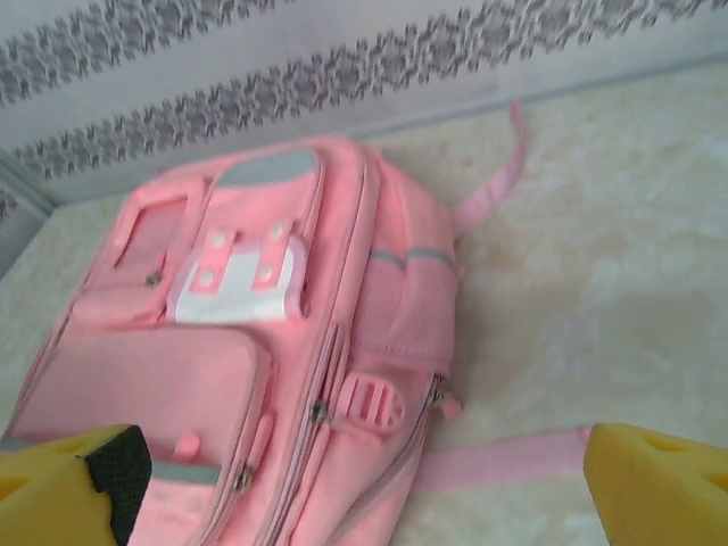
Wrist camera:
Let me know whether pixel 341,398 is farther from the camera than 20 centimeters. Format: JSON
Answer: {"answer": true}
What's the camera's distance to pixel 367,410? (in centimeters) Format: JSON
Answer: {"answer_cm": 26.8}
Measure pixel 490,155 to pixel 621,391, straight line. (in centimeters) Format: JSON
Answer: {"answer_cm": 28.0}
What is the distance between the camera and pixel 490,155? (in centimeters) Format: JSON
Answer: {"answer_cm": 47.9}
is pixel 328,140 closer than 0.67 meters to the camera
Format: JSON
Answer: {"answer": true}
